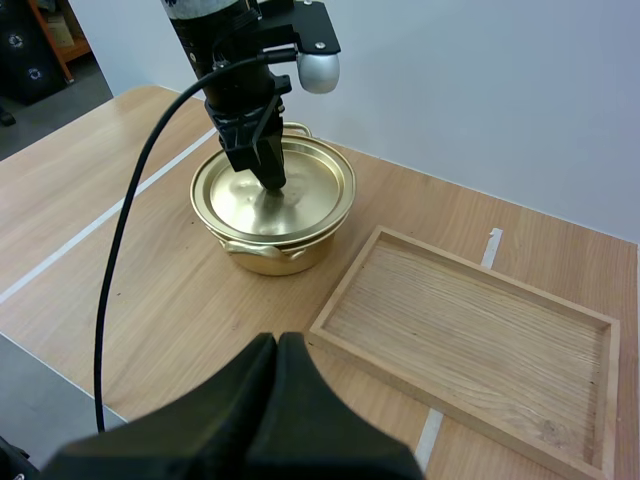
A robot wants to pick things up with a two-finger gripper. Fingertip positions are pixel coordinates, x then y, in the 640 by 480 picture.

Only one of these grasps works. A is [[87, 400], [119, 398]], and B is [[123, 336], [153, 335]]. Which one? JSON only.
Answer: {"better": "A", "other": "misses"}

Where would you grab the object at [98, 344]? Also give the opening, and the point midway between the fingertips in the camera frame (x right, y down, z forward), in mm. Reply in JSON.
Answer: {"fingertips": [[84, 373], [114, 372]], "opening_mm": 26, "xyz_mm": [-195, 113, 336]}

